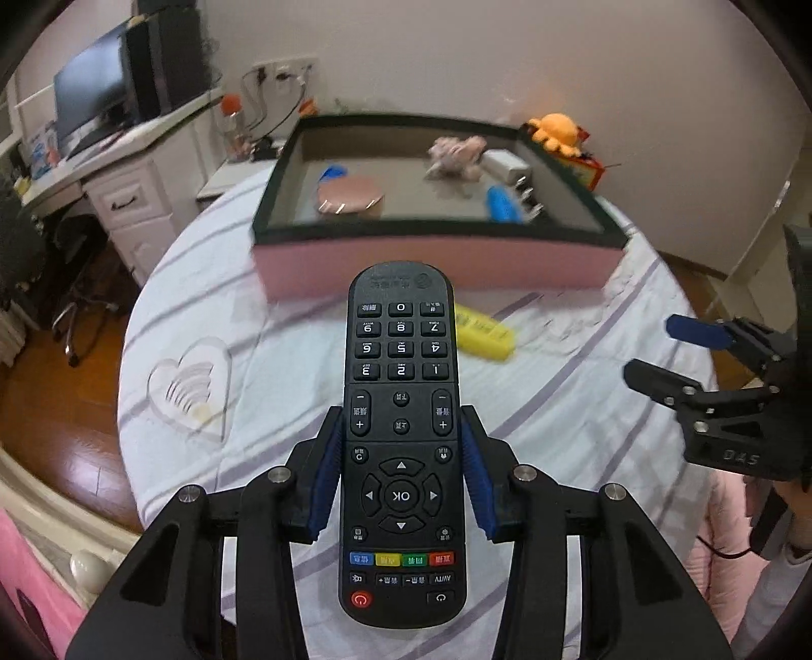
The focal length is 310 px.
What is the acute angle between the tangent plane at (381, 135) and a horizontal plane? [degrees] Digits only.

74

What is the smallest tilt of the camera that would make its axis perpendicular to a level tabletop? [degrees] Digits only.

36

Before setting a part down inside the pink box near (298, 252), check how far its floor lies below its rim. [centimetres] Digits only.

5

